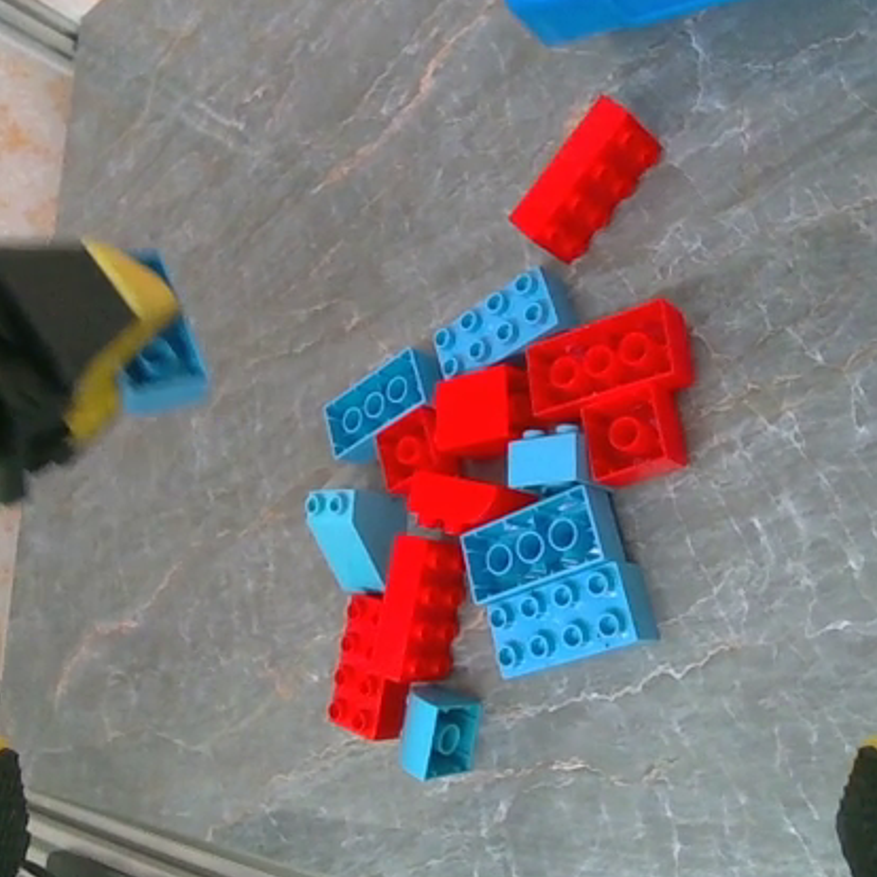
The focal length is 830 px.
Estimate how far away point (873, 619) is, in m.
0.274
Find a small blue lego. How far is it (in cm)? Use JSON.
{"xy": [441, 717], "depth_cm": 35.8}
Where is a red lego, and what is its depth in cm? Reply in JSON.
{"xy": [600, 162], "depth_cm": 34.1}
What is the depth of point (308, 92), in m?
0.532
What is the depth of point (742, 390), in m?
0.315
